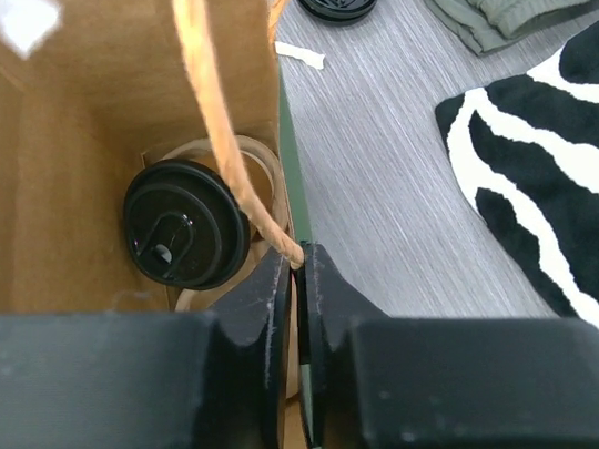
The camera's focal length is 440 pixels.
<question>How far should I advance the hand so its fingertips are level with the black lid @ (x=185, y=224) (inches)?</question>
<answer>approximately 3.1 in</answer>
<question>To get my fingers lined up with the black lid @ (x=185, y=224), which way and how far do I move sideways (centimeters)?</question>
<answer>left: 7.2 cm</answer>
